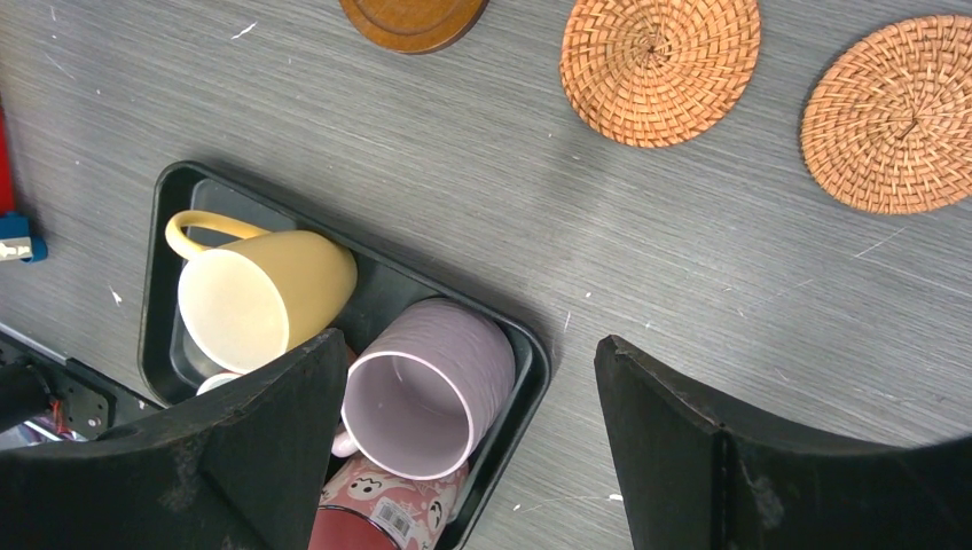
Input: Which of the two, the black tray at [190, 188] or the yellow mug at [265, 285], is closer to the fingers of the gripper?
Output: the yellow mug
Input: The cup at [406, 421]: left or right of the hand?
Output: left
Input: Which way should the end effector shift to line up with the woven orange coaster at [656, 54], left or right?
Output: right
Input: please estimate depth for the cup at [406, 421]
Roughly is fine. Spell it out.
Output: fourteen inches
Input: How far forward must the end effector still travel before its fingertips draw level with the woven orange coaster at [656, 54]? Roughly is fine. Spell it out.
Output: eight inches
